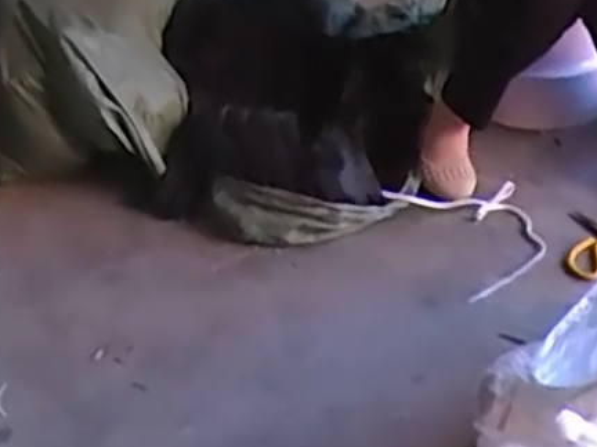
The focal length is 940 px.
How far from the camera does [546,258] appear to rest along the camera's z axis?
1417 mm

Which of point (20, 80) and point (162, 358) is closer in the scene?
point (162, 358)

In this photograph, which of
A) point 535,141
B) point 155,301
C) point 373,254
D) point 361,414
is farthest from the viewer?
point 535,141

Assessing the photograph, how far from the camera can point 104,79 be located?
1500 mm

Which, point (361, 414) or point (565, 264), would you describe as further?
point (565, 264)

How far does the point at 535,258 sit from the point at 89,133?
73.6cm

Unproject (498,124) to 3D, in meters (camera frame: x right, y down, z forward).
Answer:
(0.340, -0.169, 1.615)

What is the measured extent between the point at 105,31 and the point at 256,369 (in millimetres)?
631

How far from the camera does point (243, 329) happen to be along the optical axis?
52.33 inches

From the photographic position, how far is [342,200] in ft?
4.73

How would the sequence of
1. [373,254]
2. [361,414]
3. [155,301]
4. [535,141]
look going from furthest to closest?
[535,141]
[373,254]
[155,301]
[361,414]

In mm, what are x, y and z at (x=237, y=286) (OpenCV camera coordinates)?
(-90, 92, 1366)

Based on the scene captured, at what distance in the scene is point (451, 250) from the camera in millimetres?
1466

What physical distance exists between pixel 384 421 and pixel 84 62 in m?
0.75

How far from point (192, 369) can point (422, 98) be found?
0.67 m

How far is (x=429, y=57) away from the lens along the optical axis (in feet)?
5.79

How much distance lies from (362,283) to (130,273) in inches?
13.51

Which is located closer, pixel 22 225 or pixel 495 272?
pixel 495 272

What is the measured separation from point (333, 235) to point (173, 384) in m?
0.37

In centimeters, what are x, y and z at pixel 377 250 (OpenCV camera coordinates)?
(12.4, 4.2, 148.1)

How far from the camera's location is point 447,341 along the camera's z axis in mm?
1281

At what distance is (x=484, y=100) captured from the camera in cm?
149.3

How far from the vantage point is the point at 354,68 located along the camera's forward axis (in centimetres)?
175.9
